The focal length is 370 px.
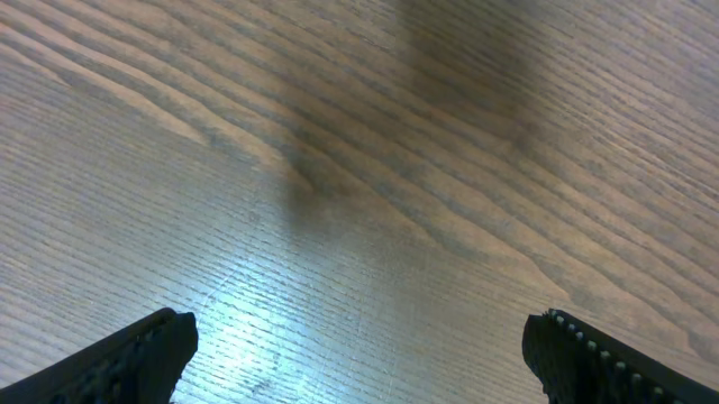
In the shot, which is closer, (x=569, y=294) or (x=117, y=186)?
(x=117, y=186)

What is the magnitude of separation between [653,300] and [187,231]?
0.272 m

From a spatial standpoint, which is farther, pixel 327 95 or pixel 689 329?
pixel 689 329

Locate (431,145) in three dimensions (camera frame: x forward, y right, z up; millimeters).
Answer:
(203, 39, 32)

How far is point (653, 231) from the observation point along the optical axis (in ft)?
0.706

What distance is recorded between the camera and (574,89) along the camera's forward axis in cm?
20.9

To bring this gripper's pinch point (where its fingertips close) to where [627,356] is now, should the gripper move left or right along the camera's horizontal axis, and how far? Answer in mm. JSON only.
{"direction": "right", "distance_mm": 52}

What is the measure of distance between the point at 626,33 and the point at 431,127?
0.423 ft

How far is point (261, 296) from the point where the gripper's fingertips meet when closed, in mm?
116

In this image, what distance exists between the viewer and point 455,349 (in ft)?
0.678

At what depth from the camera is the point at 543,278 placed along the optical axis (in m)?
0.210

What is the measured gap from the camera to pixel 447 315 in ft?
0.675

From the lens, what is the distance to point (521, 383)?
8.29 inches

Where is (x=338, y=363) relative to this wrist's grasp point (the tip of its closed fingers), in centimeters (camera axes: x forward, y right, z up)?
(10.6, -1.2, -5.5)

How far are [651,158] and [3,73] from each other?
0.355 metres

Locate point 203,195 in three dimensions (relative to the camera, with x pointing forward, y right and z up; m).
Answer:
(0.193, -0.084, 0.003)

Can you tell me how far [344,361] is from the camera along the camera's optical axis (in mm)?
201

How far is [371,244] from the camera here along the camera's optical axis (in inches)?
7.91

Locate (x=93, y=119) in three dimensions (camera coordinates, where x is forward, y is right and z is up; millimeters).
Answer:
(187, -139, 43)

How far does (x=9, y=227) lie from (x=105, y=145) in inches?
2.49

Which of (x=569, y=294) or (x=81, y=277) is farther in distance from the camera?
(x=569, y=294)

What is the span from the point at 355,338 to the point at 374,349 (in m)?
0.013

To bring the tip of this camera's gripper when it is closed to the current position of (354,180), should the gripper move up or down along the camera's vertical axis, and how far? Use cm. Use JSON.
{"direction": "up", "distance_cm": 4.6}

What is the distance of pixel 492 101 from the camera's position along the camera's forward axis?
8.06 inches

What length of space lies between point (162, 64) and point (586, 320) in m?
0.277
